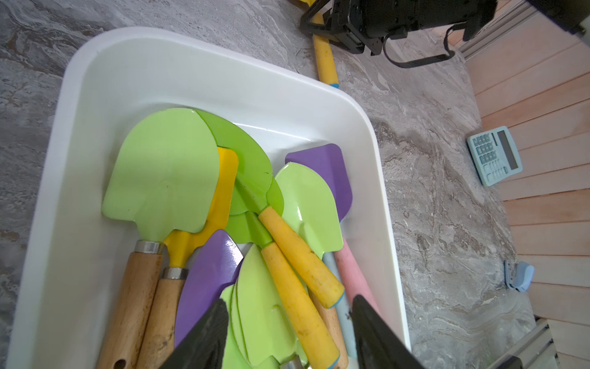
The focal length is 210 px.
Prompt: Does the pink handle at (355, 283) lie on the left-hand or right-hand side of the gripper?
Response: Right

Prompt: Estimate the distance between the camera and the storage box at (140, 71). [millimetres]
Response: Roughly 146 mm

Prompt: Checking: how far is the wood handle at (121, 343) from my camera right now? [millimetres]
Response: Roughly 132 mm

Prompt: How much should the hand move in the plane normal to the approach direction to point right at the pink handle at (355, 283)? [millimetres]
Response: 63 mm right; 79 mm down

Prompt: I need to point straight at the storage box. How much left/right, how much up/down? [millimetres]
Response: 106 mm left; 92 mm up

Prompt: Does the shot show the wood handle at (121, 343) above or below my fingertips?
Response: Below

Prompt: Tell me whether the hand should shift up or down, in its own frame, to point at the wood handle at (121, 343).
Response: Down

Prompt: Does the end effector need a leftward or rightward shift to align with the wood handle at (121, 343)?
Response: Left

